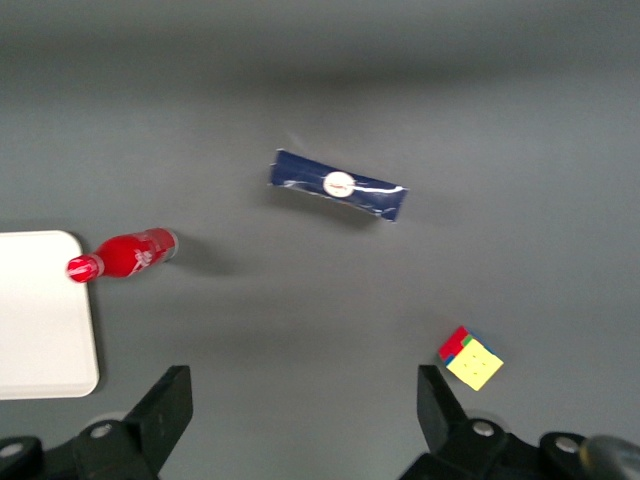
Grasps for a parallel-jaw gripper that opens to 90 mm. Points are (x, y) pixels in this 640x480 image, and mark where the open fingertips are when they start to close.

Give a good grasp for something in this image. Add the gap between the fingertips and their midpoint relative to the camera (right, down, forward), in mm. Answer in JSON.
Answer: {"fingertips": [[330, 207], [344, 162]], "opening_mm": 57, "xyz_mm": [16, -67, 469]}

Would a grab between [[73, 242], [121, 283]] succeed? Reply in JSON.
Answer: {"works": true}

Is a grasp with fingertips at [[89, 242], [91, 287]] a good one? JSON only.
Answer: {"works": true}

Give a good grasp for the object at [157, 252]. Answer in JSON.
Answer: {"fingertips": [[93, 242], [109, 283]]}

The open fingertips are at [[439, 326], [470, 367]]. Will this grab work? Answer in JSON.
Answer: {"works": false, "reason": "finger_hits_object"}

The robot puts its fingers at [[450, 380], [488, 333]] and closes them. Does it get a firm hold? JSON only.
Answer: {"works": true}

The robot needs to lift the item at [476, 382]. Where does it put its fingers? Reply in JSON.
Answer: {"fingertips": [[438, 363], [497, 349]]}

